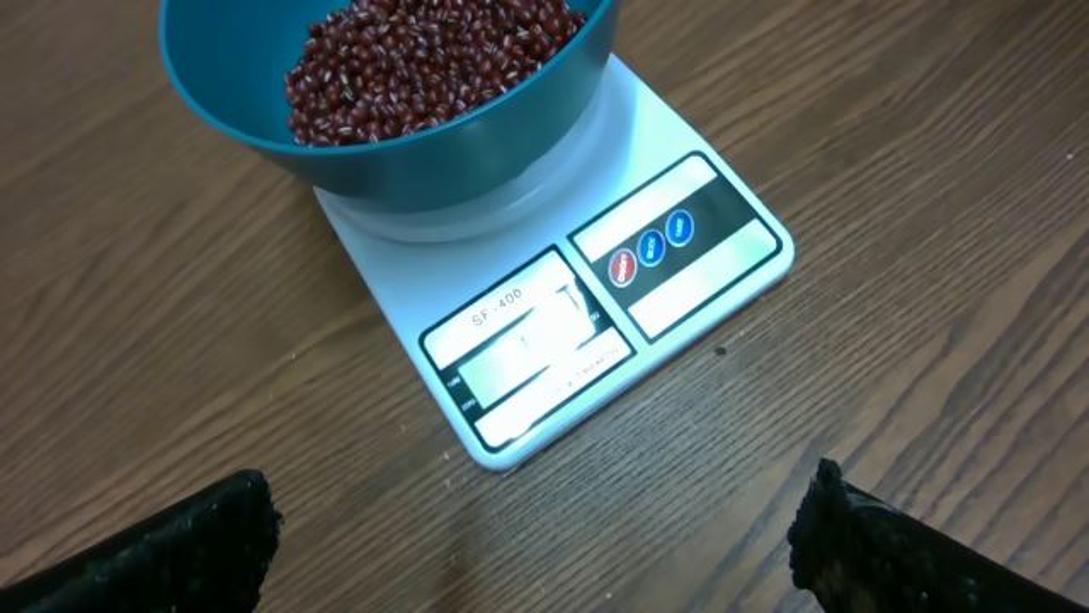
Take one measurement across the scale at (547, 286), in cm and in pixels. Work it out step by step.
True span ≈ 15.3 cm
Opposite edges: (400, 338), (711, 146)
Span in pixels = √((711 - 400)² + (338 - 146)²) = 365 px
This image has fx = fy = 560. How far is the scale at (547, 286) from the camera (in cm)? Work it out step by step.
Distance from the camera = focal length · true span / span in pixels = 560 · 15.3 / 365 = 23.5 cm
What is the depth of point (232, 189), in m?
0.293
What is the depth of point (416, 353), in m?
0.220
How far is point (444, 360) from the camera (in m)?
0.218
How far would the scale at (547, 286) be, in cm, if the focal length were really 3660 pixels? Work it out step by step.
Distance from the camera = focal length · true span / span in pixels = 3660 · 15.3 / 365 = 153.4 cm
